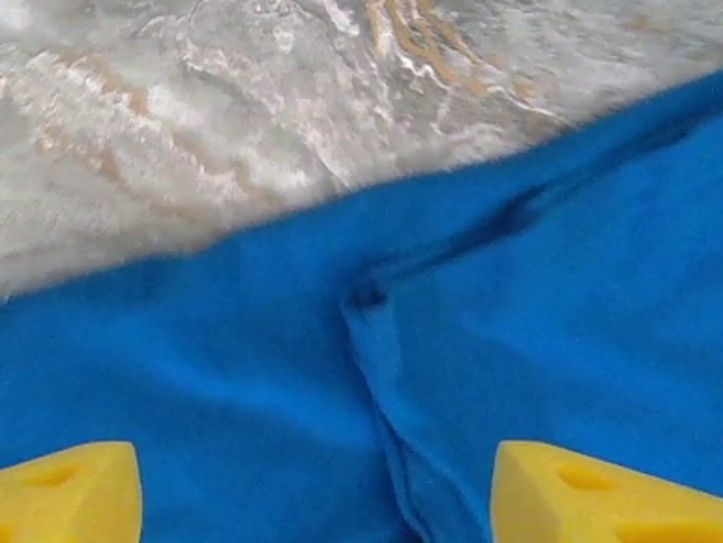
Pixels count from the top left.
How far from the camera would you say the spot at (673, 55) is, in centimeters? Leave out the unit.
24.0

What's farther from the viewpoint: the spot at (57, 328) or the spot at (574, 137)?
spot at (574, 137)

Can you see whether the spot at (49, 478) or the spot at (474, 68) is farther from the camera?
spot at (474, 68)

Is the separation between the spot at (392, 354) and the camera under 40 centimetres?
yes

